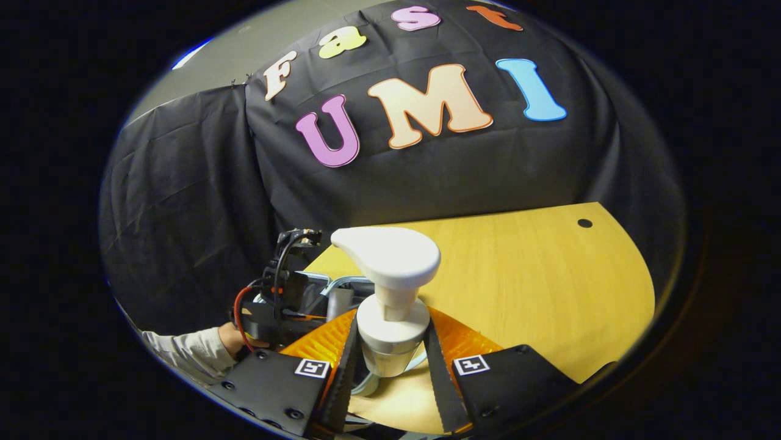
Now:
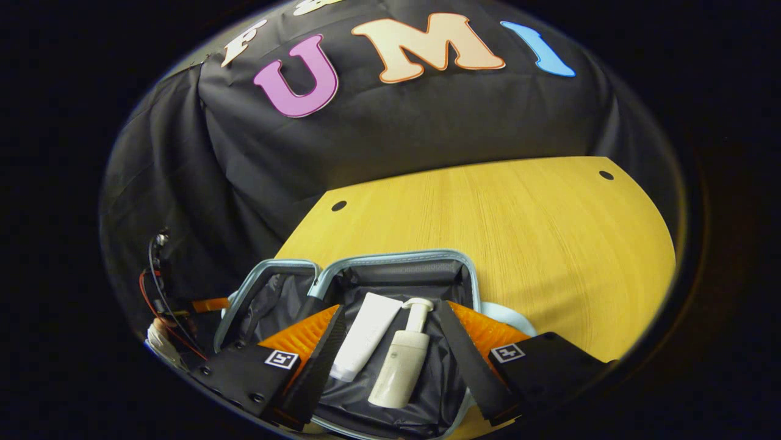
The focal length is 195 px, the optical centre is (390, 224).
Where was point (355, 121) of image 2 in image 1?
[373, 177]
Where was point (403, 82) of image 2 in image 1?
[407, 148]
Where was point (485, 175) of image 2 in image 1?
[468, 226]
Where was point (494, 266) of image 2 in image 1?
[441, 294]
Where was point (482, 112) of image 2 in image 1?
[471, 171]
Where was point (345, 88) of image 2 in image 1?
[364, 149]
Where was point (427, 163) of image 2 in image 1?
[426, 213]
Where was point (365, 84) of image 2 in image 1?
[379, 147]
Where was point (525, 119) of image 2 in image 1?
[511, 175]
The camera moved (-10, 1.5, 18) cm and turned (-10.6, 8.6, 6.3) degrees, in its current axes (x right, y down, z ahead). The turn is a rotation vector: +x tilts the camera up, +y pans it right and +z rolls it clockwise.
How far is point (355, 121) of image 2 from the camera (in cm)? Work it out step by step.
Same point in image 1: (373, 177)
Lens distortion: too large to triangulate
Estimated depth ~ 49.3 cm
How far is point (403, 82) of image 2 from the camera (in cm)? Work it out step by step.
Same point in image 1: (407, 148)
Lens distortion: too large to triangulate
Estimated depth ~ 39.6 cm
